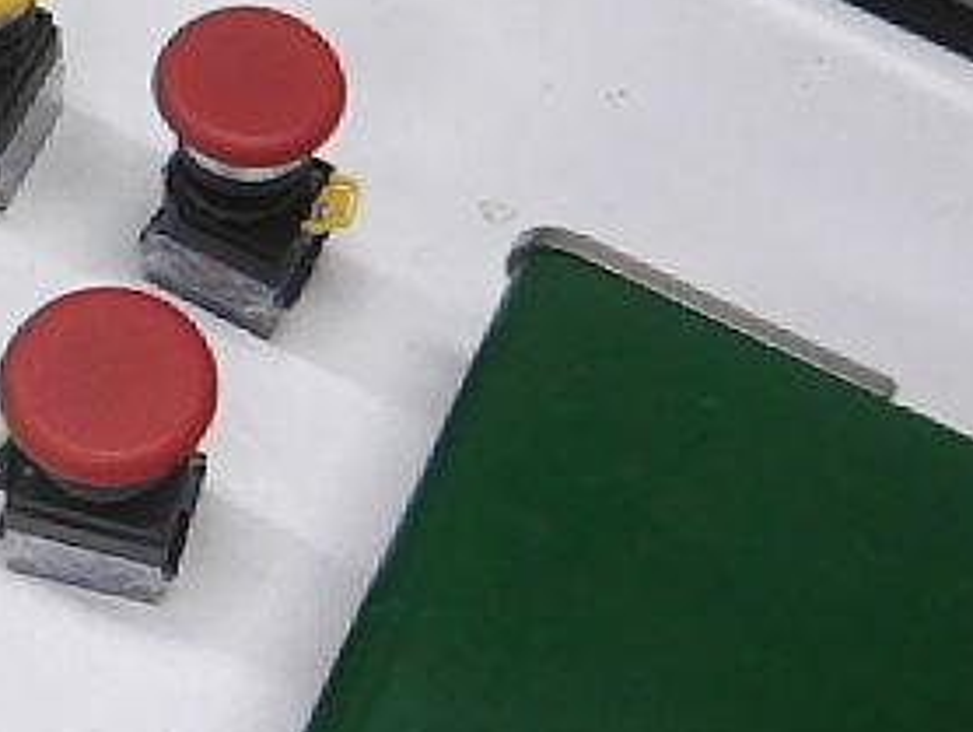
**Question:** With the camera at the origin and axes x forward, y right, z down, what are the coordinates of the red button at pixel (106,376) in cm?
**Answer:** (30.3, -6.7, 0.6)

